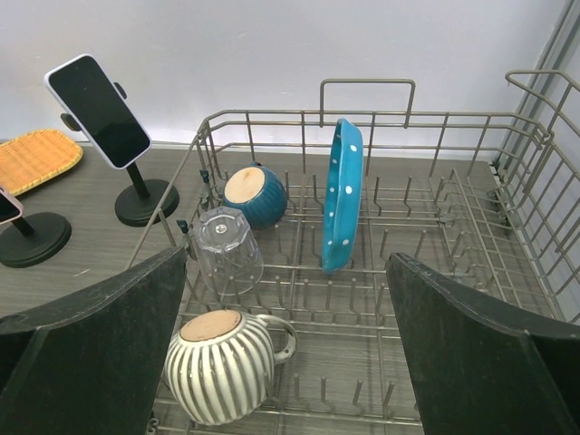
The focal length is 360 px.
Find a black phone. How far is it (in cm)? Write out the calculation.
Pixel: (79, 83)
Edge pixels: (79, 125), (120, 94)
Size in the image = sqrt((120 - 79)**2 + (125 - 94)**2) = 51 px
Real size ~ 7.1 cm
Depth = focal length * real size / size in the image = 360 * 7.1 / 51 = 50.1 cm
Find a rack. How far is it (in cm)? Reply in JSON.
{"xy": [482, 204], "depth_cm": 59.6}
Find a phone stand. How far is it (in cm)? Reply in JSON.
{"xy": [34, 237], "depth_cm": 57.1}
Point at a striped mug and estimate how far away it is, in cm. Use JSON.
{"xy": [222, 358], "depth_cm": 29.5}
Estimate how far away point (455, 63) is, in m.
0.61
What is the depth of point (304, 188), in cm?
63.8
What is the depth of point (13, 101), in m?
0.78
